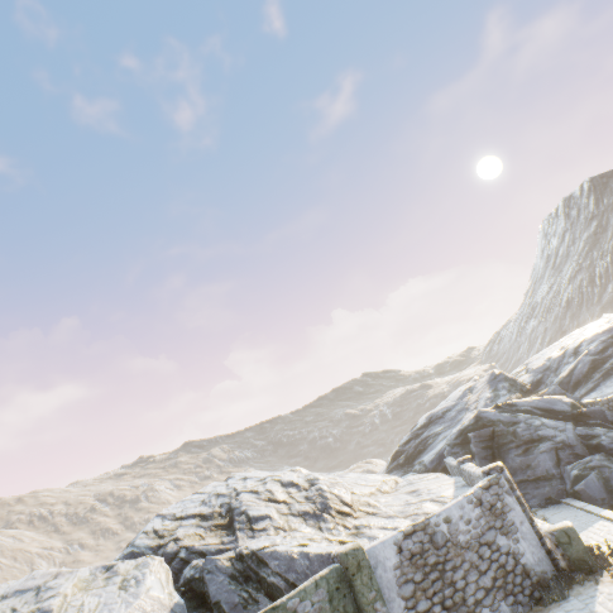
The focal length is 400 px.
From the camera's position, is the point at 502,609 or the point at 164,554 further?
the point at 164,554

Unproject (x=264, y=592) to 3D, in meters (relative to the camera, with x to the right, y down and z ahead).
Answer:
(-1.24, 7.96, 12.05)

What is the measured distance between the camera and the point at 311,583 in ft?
33.2

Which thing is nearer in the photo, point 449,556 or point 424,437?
point 449,556

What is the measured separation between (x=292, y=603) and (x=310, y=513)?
28.8 ft

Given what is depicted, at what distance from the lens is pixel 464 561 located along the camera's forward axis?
11813 mm

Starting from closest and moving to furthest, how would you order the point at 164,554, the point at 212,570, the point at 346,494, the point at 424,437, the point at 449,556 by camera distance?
the point at 449,556
the point at 212,570
the point at 164,554
the point at 346,494
the point at 424,437

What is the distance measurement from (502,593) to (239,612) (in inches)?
278

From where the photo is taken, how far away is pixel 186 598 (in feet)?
43.2

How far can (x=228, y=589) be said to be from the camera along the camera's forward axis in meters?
12.1

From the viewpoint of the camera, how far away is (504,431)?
74.7 feet

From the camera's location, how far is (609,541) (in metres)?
13.4

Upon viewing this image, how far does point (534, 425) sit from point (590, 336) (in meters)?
14.6

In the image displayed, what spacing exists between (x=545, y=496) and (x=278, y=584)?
14445 mm

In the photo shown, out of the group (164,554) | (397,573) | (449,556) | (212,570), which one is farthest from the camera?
(164,554)

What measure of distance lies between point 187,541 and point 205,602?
4.56 meters

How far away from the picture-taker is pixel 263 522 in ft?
56.5

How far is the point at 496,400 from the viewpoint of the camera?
28013 mm

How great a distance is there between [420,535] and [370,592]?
6.93 feet

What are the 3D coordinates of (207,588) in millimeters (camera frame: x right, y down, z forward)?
(-2912, 8076, 12282)

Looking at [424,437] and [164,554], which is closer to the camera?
[164,554]

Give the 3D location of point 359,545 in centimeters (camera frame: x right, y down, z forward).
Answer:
(128, 596, 1082)

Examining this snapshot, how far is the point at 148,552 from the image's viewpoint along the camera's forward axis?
16.0 metres
